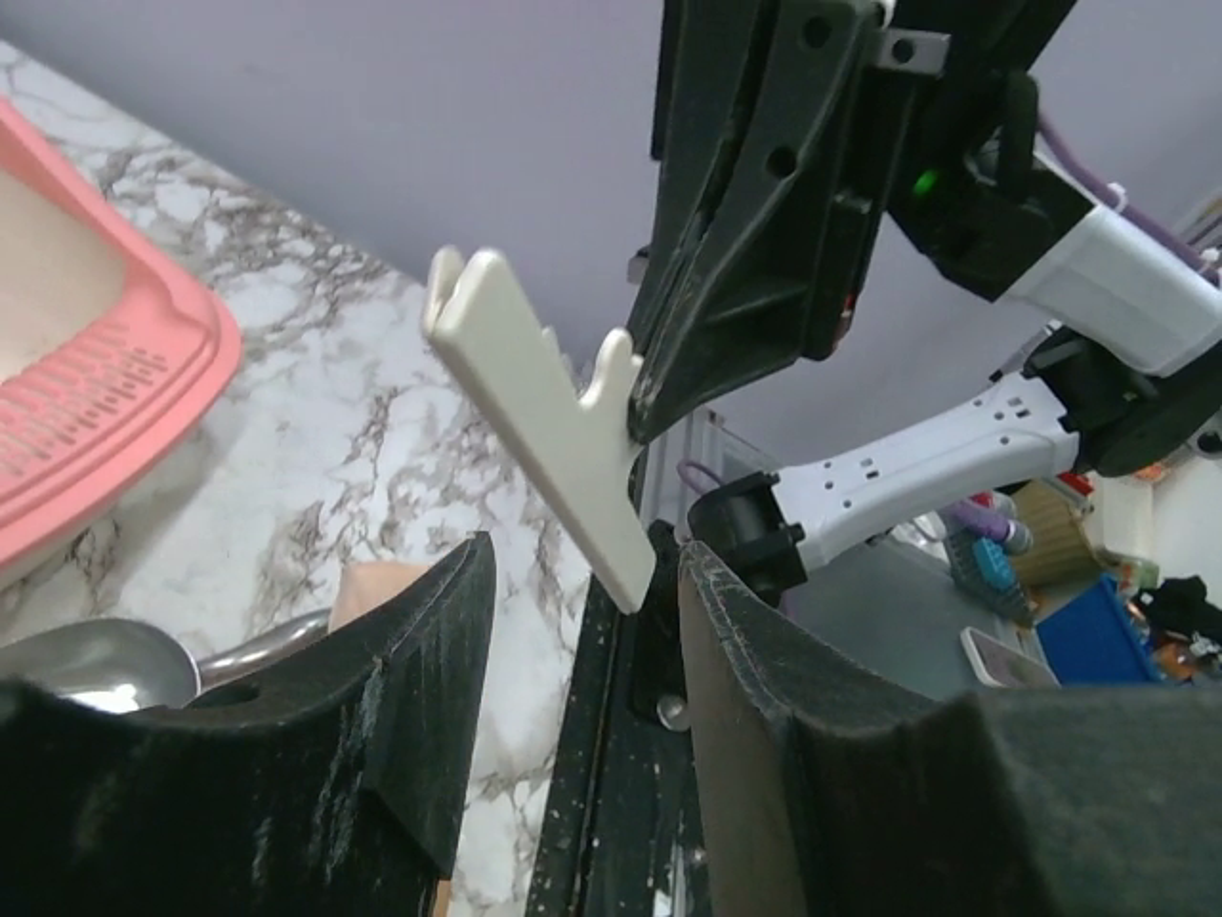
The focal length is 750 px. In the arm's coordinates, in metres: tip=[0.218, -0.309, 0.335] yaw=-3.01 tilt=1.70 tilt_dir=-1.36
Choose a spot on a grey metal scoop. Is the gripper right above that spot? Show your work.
Grey metal scoop: pixel (107, 663)
Spot straight below the gripper: below the image
Offset right in the image: about -0.111 m
Offset up in the image: about 0.109 m
Image right, in the arm's axes = (cos(yaw), sin(yaw)) = (cos(-3.01), sin(-3.01)) = (-0.991, -0.131)
Image up, in the arm's axes = (-sin(yaw), cos(yaw)) = (0.131, -0.991)
Move = offset right * image right + offset up * image up = -0.111 * (-0.991, -0.131) + 0.109 * (0.131, -0.991) = (0.124, -0.093) m
New position = tip + move = (0.218, -0.309) + (0.124, -0.093) = (0.342, -0.402) m
Length of the move = sqrt(0.124^2 + (-0.093)^2) = 0.155 m
Lined up (within 0.02 m)? 0.155 >= 0.02, so no
